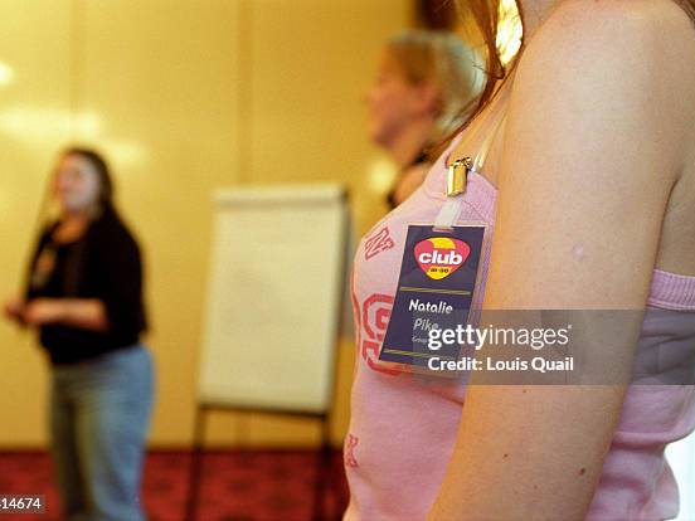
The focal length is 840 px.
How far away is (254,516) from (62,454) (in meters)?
1.20

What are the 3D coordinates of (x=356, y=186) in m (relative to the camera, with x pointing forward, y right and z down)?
(5.11, 0.06, -0.45)

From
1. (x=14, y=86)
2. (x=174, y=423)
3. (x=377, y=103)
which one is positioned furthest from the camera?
(x=174, y=423)

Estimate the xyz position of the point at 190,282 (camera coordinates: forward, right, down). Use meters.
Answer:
(4.96, -0.92, 0.13)

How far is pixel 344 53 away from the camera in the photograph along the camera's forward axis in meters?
5.09

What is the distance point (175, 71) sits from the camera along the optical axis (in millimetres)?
4773

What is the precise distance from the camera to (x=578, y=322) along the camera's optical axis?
475 mm

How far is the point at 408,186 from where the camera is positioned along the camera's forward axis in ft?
5.39

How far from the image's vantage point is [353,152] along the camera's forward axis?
5113 millimetres

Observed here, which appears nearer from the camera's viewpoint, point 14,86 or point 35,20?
point 35,20

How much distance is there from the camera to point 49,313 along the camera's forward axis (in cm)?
264

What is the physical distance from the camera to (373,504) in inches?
25.6

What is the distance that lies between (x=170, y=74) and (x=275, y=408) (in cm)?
245

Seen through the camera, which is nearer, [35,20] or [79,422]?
[35,20]

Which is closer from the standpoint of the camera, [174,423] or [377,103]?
[377,103]

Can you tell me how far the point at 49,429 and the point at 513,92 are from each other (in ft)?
8.48

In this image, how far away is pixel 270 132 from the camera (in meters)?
5.10

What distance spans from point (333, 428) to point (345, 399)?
22 cm

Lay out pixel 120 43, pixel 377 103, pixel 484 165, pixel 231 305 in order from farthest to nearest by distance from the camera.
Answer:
pixel 120 43 > pixel 231 305 > pixel 377 103 > pixel 484 165

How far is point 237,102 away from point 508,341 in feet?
15.5

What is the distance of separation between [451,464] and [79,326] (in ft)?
7.41

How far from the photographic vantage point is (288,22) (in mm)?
5108

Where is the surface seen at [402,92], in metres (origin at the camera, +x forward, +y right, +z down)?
(2.43, 0.16, -0.48)
